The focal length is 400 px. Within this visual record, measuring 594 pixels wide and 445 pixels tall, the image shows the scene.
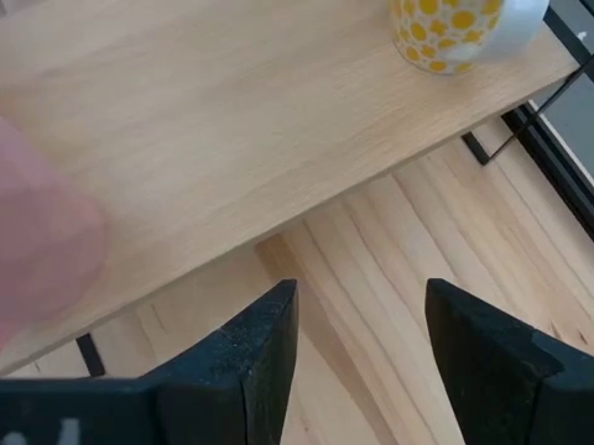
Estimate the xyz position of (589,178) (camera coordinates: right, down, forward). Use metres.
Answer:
(0.279, -0.042, 0.360)

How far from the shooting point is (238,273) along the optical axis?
0.358 metres

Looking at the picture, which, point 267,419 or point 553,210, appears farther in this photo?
point 553,210

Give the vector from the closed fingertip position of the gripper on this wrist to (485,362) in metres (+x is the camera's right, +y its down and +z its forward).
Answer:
(0.015, 0.007, -0.036)

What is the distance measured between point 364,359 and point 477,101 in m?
0.216

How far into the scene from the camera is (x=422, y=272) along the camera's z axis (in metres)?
0.349

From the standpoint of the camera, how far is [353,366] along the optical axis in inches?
13.00

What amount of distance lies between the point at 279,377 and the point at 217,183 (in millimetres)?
162

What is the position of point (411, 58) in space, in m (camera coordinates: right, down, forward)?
(0.069, -0.098, 0.237)

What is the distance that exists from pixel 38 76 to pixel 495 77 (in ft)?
0.902

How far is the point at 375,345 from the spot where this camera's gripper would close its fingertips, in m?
0.246

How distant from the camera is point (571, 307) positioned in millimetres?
335

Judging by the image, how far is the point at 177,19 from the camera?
0.261m

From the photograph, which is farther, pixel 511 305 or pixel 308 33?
pixel 511 305

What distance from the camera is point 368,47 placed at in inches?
9.81

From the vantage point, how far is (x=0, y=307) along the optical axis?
15.9cm

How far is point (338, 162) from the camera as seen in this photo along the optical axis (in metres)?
0.229

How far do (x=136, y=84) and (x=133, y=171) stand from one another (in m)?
0.056

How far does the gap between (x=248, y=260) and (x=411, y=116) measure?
19.4cm

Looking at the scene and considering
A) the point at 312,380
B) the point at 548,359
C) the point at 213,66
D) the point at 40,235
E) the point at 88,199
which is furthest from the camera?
the point at 312,380

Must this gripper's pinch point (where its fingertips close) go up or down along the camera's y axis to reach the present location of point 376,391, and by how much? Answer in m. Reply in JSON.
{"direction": "down", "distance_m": 0.119}

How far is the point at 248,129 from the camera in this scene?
238mm

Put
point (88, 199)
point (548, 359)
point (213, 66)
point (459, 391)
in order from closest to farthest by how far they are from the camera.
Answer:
point (548, 359), point (459, 391), point (88, 199), point (213, 66)

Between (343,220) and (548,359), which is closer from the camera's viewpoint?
(548,359)

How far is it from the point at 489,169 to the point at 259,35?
24.8cm

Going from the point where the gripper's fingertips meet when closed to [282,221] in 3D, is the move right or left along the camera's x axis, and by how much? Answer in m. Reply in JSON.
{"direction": "left", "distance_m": 0.027}

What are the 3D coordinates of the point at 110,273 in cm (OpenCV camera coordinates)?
(-9.6, 2.7, 21.7)
